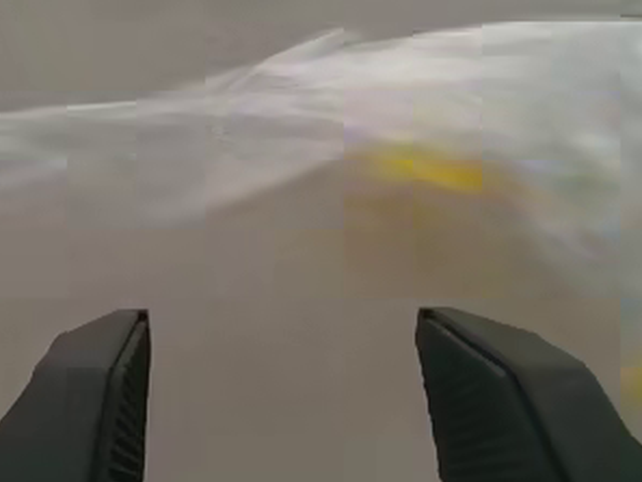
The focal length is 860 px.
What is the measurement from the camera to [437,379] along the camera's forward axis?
96 mm

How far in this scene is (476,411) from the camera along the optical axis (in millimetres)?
84

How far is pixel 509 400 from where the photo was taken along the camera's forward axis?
78 millimetres

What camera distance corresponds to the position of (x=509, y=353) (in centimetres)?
8.4

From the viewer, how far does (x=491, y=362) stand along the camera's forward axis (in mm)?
84

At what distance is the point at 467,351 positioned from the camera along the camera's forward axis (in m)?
0.089

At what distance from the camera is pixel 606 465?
70 millimetres
